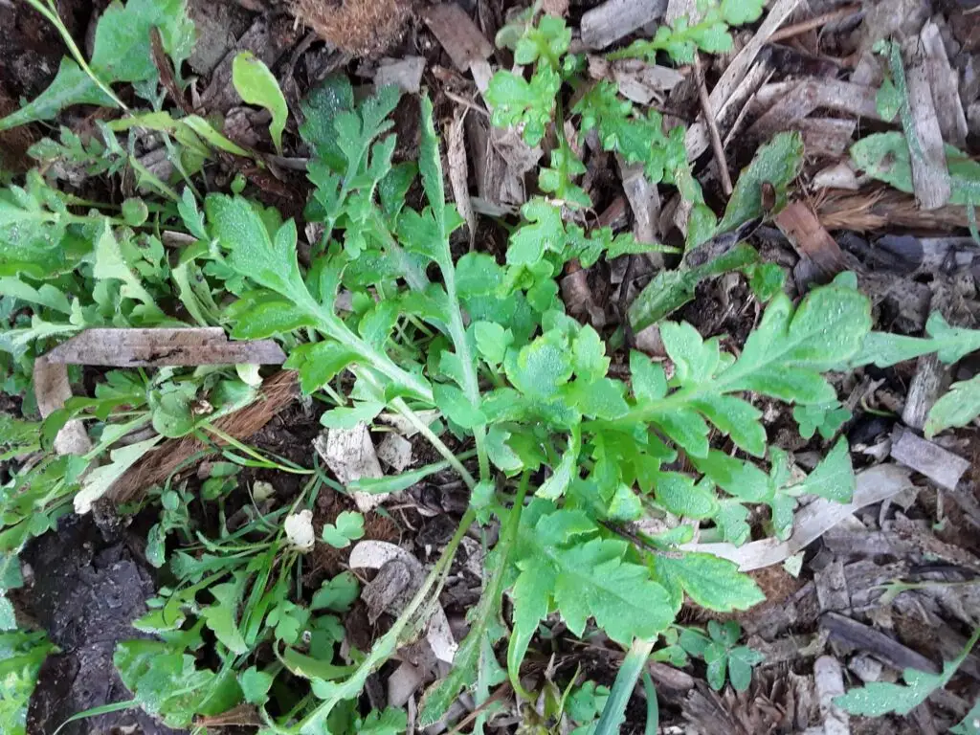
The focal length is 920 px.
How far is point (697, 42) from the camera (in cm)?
22.8
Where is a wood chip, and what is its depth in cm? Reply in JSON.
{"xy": [164, 348], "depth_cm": 25.1}
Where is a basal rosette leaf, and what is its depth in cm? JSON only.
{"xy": [580, 583], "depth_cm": 21.8}
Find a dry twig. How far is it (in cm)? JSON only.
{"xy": [712, 127], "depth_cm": 24.4}
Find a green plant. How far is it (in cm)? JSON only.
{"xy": [723, 654], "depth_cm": 26.5}
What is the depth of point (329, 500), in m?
0.273
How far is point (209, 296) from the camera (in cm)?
25.5
